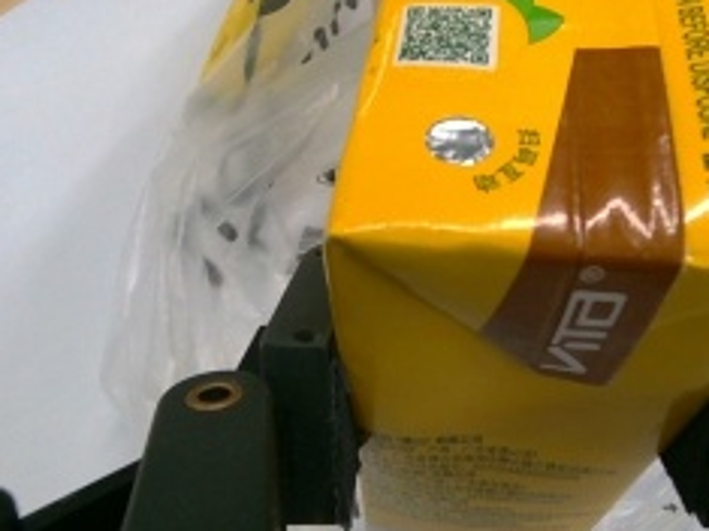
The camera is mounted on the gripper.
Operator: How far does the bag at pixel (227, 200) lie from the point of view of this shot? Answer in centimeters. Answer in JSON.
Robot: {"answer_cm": 26.3}
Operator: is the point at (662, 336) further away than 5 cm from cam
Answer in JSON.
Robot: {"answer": true}
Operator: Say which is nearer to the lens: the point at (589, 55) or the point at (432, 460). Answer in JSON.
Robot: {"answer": "point at (589, 55)"}
